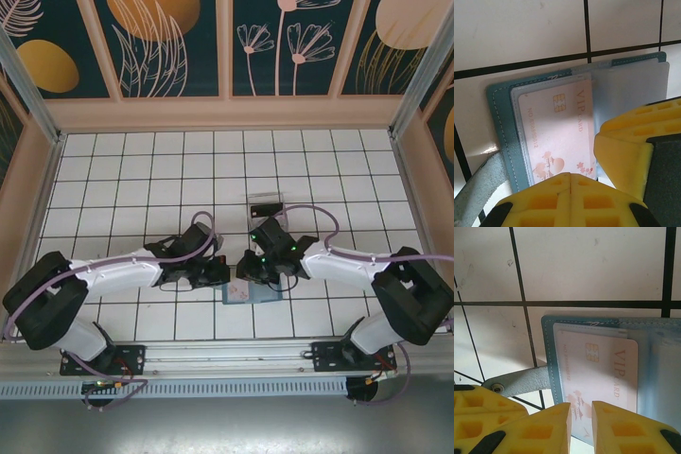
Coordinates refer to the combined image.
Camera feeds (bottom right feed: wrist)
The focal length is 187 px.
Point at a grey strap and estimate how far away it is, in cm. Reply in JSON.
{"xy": [516, 383], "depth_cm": 14.7}
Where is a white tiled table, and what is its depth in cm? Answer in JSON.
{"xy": [591, 265], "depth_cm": 10.2}
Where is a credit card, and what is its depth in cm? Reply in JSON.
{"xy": [596, 364], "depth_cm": 11.2}
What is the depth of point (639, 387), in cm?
10.2
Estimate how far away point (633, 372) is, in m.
0.100
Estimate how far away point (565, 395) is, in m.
0.139
